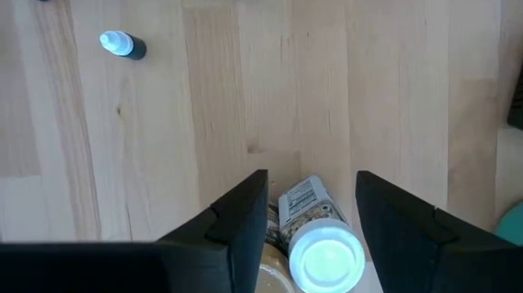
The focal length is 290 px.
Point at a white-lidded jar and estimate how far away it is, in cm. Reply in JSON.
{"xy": [326, 248], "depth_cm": 16.9}
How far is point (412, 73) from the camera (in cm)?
26.6
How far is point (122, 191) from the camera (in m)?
0.269
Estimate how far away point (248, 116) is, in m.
0.265
